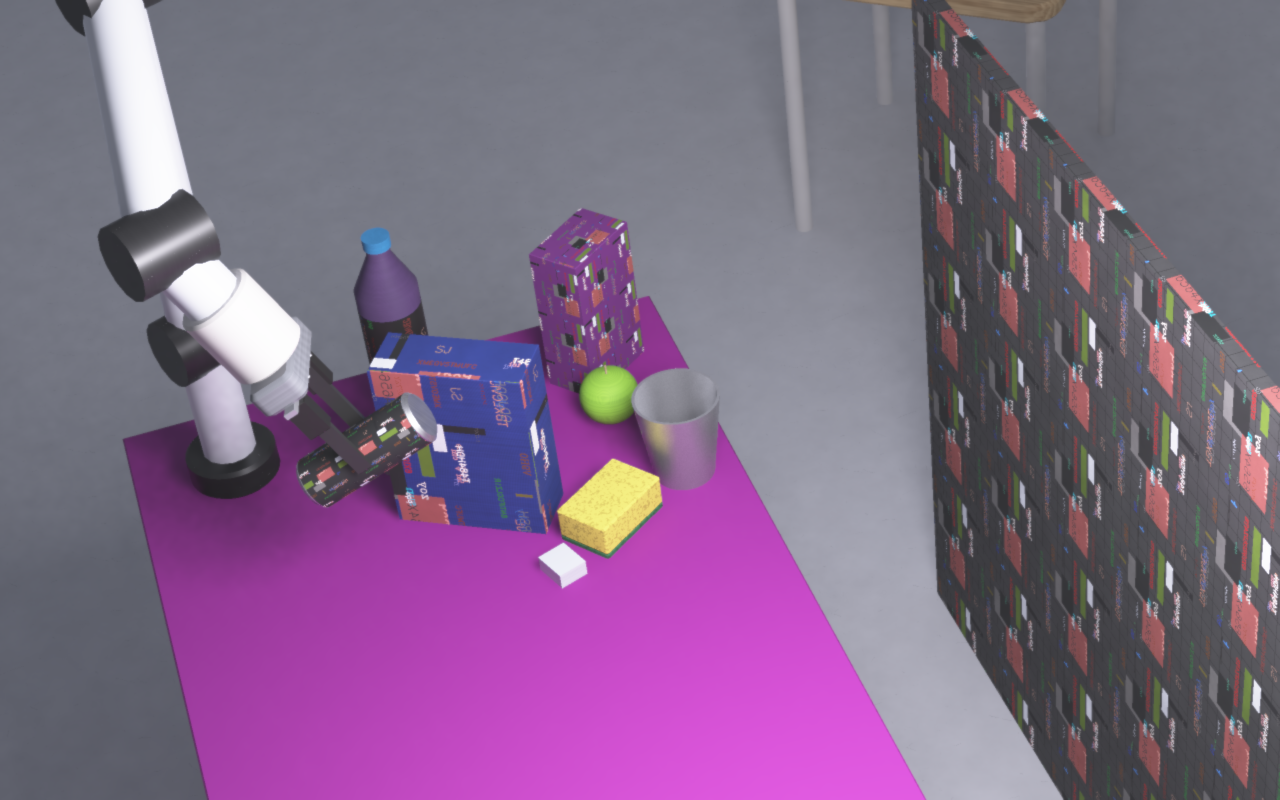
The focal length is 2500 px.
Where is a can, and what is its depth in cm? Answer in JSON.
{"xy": [375, 442], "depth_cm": 231.8}
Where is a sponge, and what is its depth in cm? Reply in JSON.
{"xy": [610, 508], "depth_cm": 249.0}
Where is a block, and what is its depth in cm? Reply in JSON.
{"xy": [562, 565], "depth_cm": 246.7}
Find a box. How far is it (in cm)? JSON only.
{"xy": [477, 434], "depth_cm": 246.5}
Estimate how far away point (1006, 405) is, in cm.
277.7
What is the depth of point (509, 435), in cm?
245.5
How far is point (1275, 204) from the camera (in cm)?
385.7
